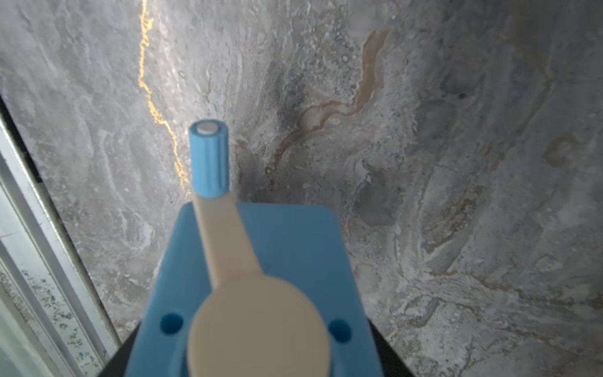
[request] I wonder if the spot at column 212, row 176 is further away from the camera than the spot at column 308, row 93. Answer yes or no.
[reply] no
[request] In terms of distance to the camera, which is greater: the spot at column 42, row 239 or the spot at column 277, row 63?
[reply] spot at column 42, row 239
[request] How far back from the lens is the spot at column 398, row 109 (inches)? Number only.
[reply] 5
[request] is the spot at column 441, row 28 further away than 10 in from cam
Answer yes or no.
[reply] no
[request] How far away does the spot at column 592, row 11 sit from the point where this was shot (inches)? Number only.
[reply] 5
